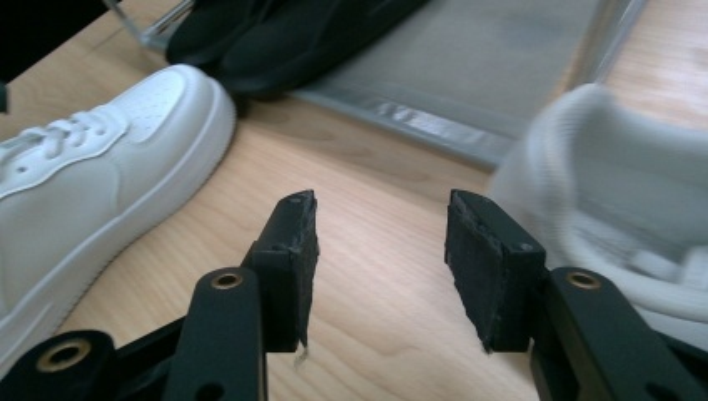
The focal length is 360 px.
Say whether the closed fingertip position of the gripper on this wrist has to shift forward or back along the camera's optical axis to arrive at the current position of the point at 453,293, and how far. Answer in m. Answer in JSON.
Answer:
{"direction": "forward", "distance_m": 0.087}

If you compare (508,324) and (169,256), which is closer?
(508,324)

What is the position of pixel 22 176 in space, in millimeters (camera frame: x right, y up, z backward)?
(-190, 14, -207)

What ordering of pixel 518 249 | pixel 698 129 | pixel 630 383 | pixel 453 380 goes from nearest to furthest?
1. pixel 630 383
2. pixel 518 249
3. pixel 453 380
4. pixel 698 129

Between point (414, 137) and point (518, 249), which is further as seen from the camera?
point (414, 137)

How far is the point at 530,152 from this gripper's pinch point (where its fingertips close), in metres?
0.057

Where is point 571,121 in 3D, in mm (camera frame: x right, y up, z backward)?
(72, 26, -119)

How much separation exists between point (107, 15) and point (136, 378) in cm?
61.8

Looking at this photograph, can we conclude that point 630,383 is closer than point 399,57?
Yes

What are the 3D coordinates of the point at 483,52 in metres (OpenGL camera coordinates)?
(0.105, 0.119, -0.290)

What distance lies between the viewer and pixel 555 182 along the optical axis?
109mm

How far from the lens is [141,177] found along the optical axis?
0.817ft

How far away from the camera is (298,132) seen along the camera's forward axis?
0.295 metres

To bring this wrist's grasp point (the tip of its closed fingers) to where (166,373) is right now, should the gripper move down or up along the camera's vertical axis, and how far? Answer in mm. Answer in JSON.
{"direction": "down", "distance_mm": 22}

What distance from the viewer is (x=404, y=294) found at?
20.5cm

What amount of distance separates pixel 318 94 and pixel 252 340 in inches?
10.69

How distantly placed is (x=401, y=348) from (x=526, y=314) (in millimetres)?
128

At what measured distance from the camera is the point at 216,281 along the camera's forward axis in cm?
7.1

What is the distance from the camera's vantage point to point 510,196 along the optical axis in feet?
0.435

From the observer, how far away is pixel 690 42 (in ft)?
0.827

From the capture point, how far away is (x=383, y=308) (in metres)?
0.204

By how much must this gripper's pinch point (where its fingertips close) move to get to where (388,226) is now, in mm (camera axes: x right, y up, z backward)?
(14, -8, -118)

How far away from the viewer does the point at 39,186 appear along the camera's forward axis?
0.211m

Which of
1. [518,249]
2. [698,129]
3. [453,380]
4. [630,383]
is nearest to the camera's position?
[630,383]

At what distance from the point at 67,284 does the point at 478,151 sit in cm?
29.0

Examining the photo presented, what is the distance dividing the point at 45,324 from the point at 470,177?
0.296 metres

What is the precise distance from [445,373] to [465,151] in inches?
5.42
